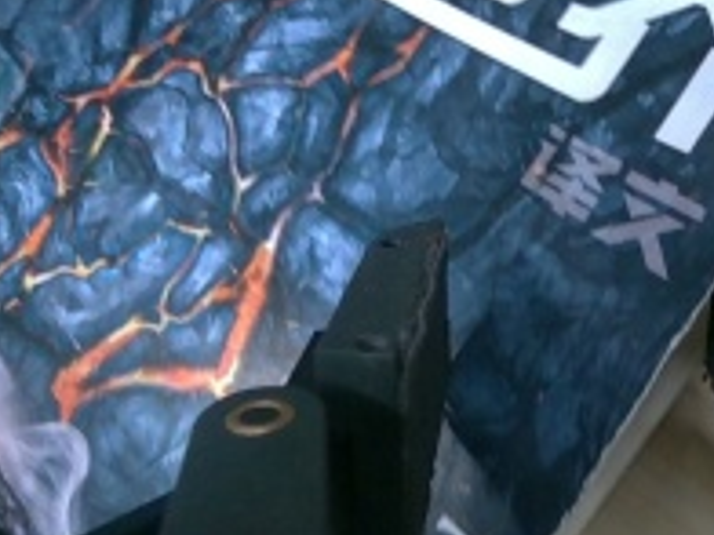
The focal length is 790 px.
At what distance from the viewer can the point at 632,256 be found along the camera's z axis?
0.089 metres

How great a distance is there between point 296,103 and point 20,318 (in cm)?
6.3

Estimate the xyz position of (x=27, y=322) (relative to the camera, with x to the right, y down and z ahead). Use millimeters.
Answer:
(-57, 9, 154)

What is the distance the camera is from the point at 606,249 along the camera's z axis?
0.299ft

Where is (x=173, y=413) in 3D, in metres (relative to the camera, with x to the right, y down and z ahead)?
(-0.026, 0.022, 0.126)

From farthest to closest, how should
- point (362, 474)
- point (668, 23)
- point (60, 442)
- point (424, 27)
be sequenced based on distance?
point (60, 442), point (424, 27), point (668, 23), point (362, 474)

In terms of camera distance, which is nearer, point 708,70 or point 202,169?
point 708,70

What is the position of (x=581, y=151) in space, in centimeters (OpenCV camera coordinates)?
(2.8, -1.5, 9.6)

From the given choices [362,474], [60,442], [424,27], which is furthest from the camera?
[60,442]

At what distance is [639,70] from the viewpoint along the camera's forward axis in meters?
0.095

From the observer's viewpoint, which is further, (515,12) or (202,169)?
(202,169)

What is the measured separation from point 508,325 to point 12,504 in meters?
0.092

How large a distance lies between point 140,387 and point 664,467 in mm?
85

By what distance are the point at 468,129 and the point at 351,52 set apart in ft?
0.091

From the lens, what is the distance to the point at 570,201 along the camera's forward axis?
3.73 inches

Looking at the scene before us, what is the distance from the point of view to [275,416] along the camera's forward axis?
70mm

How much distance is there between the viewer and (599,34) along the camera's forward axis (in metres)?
0.101

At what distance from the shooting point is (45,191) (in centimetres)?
16.1

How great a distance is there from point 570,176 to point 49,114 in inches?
4.44

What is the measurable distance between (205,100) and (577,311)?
0.088 metres

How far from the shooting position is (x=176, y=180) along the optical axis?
0.490ft

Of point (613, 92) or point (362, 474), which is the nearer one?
point (362, 474)

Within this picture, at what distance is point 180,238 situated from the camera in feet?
0.478
